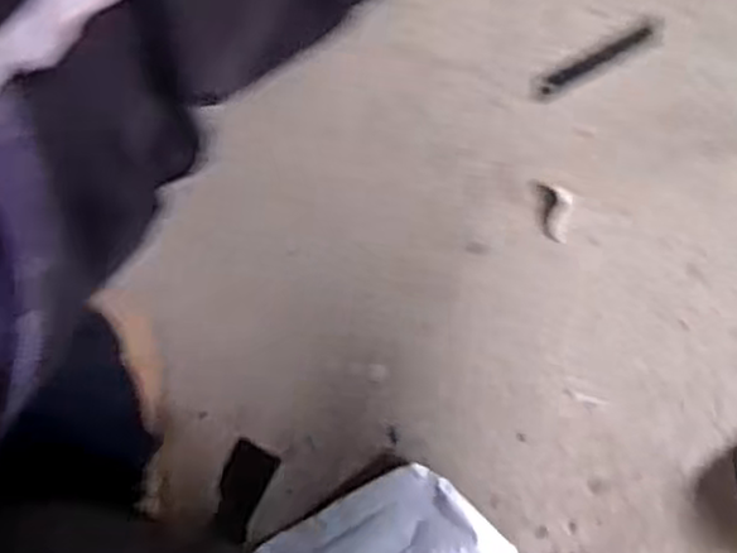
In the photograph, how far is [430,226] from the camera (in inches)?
26.30

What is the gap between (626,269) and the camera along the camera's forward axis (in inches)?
25.83

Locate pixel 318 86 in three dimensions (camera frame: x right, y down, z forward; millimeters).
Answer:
(-35, -136, 661)

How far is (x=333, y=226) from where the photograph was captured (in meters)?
0.674

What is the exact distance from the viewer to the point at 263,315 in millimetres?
680

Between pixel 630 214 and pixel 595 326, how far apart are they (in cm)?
8.4

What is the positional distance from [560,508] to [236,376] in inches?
9.97

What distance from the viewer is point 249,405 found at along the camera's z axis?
68.0 centimetres

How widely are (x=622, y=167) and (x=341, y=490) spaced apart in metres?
0.308

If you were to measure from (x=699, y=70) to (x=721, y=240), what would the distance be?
0.402 ft

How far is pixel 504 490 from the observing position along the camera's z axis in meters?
0.664

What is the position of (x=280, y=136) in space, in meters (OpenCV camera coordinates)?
(-0.063, -0.100, 0.667)

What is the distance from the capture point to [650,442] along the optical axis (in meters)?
0.652

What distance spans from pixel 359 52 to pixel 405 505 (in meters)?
0.326

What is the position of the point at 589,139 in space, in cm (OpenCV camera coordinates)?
(15.9, -9.8, 65.9)

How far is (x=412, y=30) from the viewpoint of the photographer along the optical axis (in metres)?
0.657

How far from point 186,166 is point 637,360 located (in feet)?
1.429

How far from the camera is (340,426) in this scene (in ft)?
2.212
